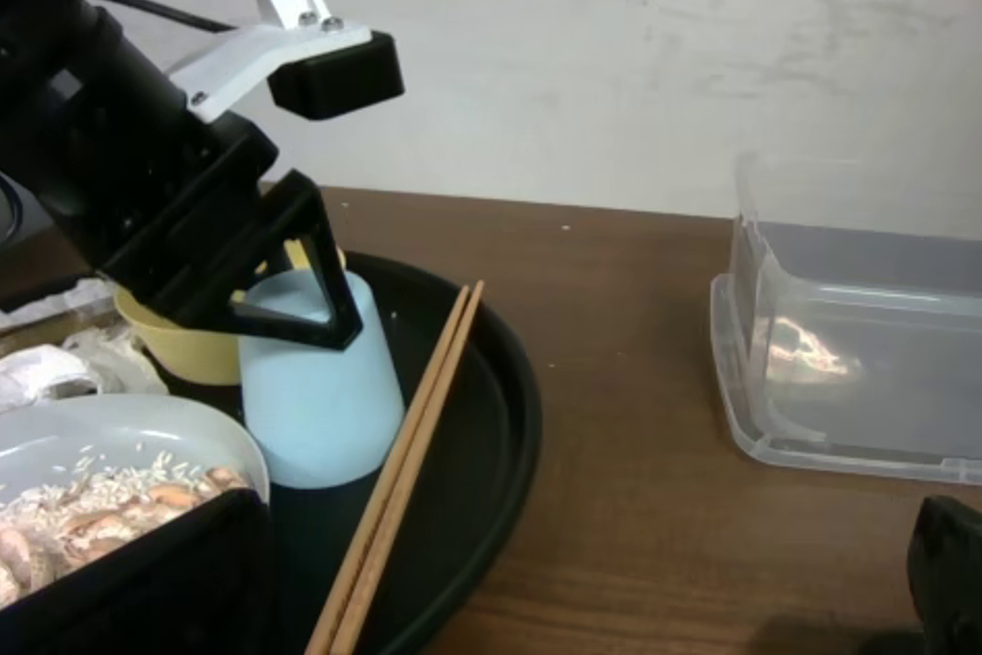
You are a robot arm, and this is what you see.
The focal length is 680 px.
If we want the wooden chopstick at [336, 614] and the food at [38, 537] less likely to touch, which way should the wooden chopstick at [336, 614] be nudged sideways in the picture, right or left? Right
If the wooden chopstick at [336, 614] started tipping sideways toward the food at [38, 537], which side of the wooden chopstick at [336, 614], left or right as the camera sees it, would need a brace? Left
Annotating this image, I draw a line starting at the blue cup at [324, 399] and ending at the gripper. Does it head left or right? Right
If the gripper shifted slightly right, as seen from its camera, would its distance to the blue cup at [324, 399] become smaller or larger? Larger
